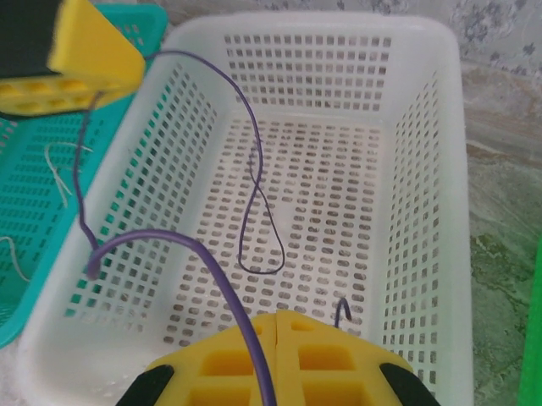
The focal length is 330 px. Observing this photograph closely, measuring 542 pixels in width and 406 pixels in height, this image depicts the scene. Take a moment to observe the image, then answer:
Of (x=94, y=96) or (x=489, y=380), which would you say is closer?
(x=94, y=96)

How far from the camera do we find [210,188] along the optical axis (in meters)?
0.355

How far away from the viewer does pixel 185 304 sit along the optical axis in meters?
0.304

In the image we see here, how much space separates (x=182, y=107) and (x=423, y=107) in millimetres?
229

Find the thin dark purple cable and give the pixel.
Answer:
(261, 271)

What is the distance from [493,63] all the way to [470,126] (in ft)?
0.371

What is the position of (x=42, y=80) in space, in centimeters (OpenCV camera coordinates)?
(-9.0, -4.8, 12.9)

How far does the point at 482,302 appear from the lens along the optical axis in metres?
0.275

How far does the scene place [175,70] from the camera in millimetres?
321

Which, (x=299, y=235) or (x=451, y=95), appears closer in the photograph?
(x=451, y=95)

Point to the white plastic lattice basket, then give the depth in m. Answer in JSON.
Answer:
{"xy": [313, 24], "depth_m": 0.304}

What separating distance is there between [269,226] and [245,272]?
0.167ft

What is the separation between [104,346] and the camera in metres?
0.251

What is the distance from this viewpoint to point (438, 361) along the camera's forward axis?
0.178m

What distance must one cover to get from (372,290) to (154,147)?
9.08 inches

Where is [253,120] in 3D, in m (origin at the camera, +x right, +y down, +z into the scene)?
(-0.021, -0.096, 0.383)

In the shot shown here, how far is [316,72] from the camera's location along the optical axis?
1.112 ft

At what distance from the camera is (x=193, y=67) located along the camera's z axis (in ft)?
1.118

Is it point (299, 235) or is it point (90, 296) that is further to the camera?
point (299, 235)
